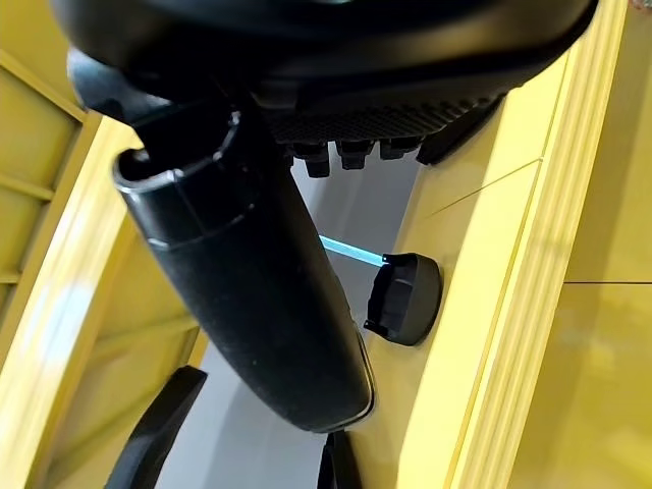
Prompt: Farther one, point (255, 327) or point (109, 289)?
Response: Checking point (255, 327) against point (109, 289), the farther from the camera turns out to be point (109, 289).

Prompt: Camera-to-point (535, 286) range? (Unit: centimetres)
Response: The z-distance from the camera to point (535, 286) is 24.8 cm.

Prompt: distance from camera to point (476, 344)? (Unit: centimetres)
Response: The estimated depth of point (476, 344) from the camera is 26.8 cm.

Prompt: Can you tell how far point (497, 406) is from the camera? (Unit: centimetres)
Response: Point (497, 406) lies at roughly 23.6 cm from the camera.

Prompt: Looking at this photo, what's the depth of point (536, 273)? (Unit: centimetres)
Response: The estimated depth of point (536, 273) from the camera is 25.0 cm.

Prompt: Estimate how far from the lens point (525, 291) is. (Unit: centimetres)
Response: The distance from the camera to point (525, 291) is 24.8 cm.

